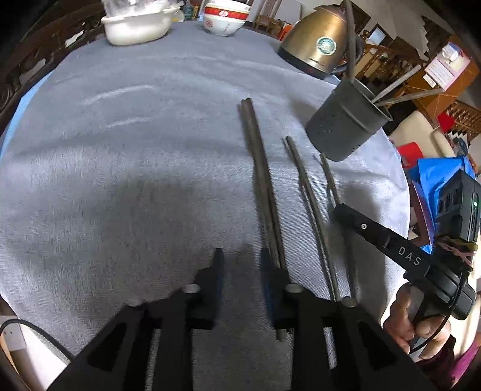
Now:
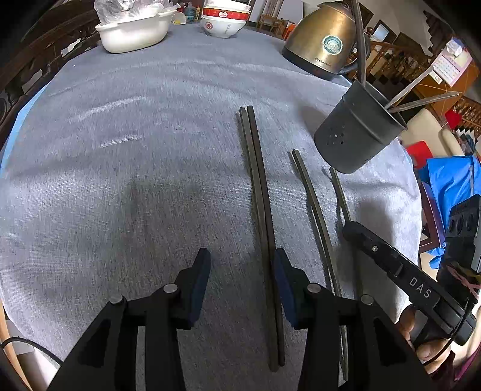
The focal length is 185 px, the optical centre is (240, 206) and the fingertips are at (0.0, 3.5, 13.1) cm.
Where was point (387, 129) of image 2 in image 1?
[374, 120]
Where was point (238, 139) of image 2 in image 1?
[238, 125]
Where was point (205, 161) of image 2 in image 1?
[208, 142]
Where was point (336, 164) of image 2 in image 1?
[325, 151]
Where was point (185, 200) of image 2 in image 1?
[188, 174]
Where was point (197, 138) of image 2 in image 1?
[200, 122]
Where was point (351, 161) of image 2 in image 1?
[340, 149]
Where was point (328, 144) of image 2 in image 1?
[318, 133]
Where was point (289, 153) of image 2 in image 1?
[283, 139]
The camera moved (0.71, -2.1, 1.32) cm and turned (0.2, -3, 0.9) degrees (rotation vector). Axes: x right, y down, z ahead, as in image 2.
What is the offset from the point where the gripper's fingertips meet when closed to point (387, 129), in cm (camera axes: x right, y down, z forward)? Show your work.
Match in image 1: (374, 120)
Lens distortion: too large to triangulate
Depth by eye ≈ 12.3 cm
Right of the camera ≈ 14.2 cm
Down from the camera ≈ -7.4 cm
From the fingertips = (right, down, depth) − fingertips = (14.2, -7.4, 12.3) − (0.0, 3.5, 13.1) = (14.2, -10.9, -0.8) cm
Between the fingers? no
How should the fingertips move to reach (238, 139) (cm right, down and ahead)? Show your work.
Match in image 1: (238, 125)
Lens distortion: too large to triangulate
Depth by eye ≈ 17.5 cm
Right of the camera ≈ -0.2 cm
Down from the camera ≈ -6.6 cm
From the fingertips = (right, down, depth) − fingertips = (-0.2, -6.6, 17.5) − (0.0, 3.5, 13.1) = (-0.2, -10.1, 4.4) cm
Between the fingers? no
